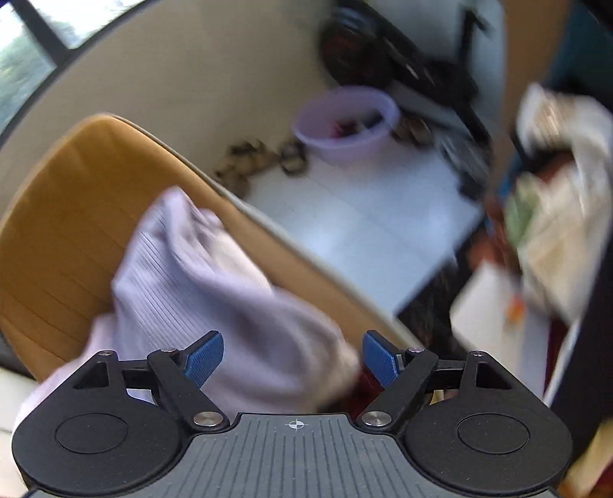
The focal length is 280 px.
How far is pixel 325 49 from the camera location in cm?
113.7

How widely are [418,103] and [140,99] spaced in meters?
1.229

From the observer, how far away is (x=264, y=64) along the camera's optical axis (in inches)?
45.91

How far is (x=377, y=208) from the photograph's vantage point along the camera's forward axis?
1.002 m

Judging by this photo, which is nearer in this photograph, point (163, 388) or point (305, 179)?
point (163, 388)

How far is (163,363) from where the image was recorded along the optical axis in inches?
3.18

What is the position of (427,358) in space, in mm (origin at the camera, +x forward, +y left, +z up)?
(82, -43, -29)

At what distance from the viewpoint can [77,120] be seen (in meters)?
0.835

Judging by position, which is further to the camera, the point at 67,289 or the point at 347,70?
the point at 347,70

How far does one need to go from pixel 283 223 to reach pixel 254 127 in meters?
0.644

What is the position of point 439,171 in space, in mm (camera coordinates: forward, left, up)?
(965, -570, 371)

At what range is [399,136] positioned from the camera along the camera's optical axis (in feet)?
3.592

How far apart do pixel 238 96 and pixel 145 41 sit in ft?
1.830

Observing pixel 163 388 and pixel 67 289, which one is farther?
pixel 67 289

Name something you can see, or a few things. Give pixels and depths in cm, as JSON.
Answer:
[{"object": "basin", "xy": [345, 126], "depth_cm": 122.2}]

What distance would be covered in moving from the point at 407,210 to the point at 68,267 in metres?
0.986

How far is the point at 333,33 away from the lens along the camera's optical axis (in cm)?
99.8

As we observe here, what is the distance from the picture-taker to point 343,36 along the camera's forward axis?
0.964m
